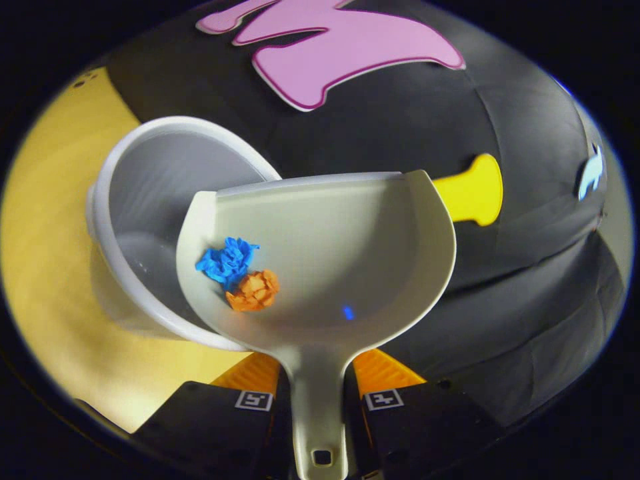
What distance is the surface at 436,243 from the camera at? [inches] around 5.4 in
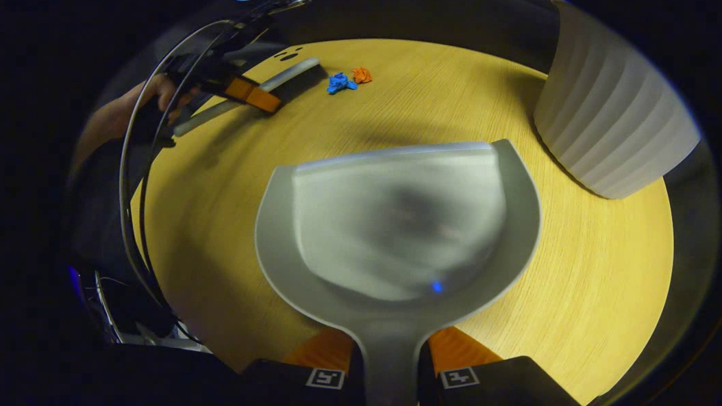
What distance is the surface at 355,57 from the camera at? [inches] around 13.0 in
